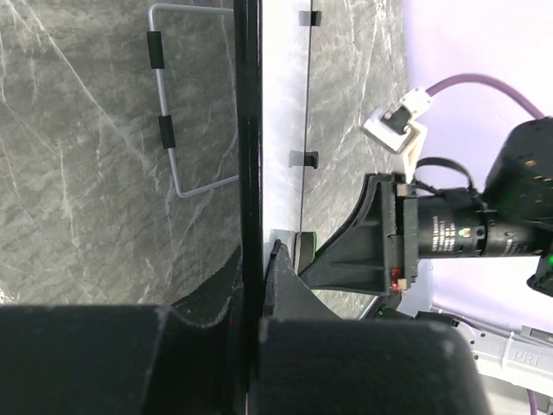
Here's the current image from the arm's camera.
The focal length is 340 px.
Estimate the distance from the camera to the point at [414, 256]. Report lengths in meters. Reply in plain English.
From where the picture was taken, the point at [414, 256] is about 0.273 meters away.

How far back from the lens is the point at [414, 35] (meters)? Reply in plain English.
Judging by eye, the point at [414, 35] is 0.587 meters from the camera.

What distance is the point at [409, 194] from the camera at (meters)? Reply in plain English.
Looking through the camera, the point at [409, 194] is about 0.268 meters away.

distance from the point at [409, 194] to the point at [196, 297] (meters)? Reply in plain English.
A straight line from the point at [409, 194] to the point at [196, 297] would be 0.225 meters long.

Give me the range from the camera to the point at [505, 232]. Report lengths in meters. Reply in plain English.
Relative to the camera, the point at [505, 232] sits at a depth of 0.264 meters.

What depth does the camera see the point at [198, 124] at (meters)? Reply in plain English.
From the viewpoint of this photo, the point at [198, 124] is 0.306 meters away.

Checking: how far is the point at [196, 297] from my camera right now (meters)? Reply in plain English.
The camera is separated from the point at [196, 297] by 0.085 meters.

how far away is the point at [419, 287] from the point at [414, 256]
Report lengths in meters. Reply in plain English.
The distance separating the point at [414, 256] and the point at [419, 287] is roughly 0.597 meters.

